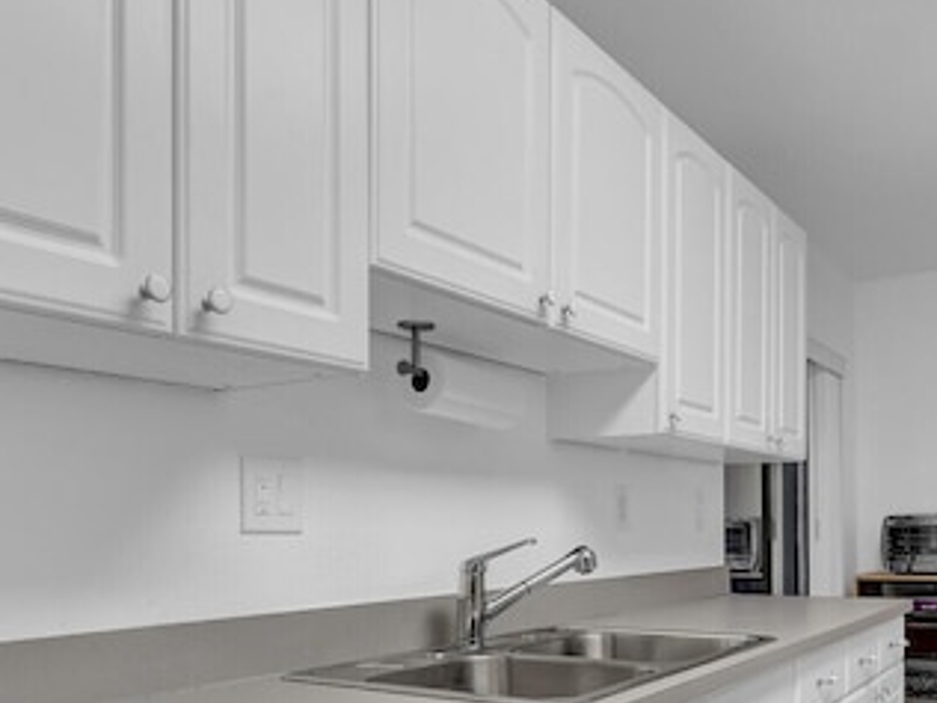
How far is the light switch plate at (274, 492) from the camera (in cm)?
162.8
